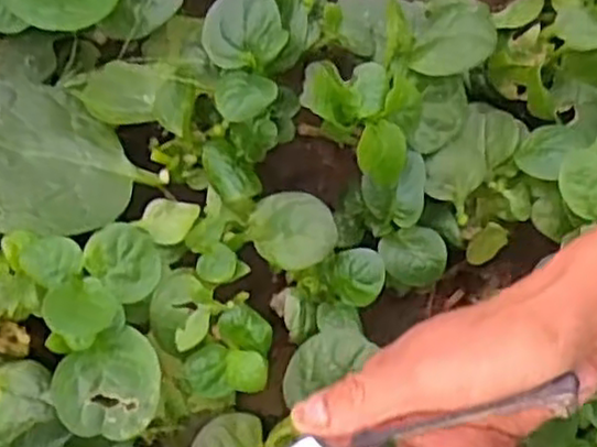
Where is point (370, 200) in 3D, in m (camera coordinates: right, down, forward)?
(0.043, -0.013, 0.465)

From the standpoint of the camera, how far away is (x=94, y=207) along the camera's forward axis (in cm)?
46.4

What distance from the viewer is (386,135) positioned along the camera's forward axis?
43.7cm

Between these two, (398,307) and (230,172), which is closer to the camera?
(230,172)

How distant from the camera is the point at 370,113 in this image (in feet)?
1.441

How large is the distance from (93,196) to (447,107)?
0.714 feet

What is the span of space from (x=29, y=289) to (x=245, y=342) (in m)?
0.113

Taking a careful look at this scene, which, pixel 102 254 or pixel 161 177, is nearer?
pixel 102 254

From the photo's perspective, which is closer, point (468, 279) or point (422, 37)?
point (422, 37)

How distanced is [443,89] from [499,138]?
0.148 ft

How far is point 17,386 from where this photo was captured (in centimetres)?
40.8

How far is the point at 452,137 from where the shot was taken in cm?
47.4

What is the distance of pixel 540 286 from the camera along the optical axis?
0.296 m

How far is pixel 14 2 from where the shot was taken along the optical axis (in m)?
0.483

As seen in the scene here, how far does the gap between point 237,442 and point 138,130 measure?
0.667ft

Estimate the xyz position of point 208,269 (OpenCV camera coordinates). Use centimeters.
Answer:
(-4.9, 2.5, 43.2)

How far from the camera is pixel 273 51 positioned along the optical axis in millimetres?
451

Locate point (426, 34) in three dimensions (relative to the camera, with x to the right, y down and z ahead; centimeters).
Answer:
(7.6, -11.1, 47.0)

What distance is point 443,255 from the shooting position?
0.471 meters

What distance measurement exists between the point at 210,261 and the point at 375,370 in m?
0.159

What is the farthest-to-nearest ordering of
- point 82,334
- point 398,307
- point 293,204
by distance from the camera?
point 398,307 → point 293,204 → point 82,334

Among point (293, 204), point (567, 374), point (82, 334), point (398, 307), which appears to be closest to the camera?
point (567, 374)

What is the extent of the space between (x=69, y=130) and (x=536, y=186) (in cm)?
28.4
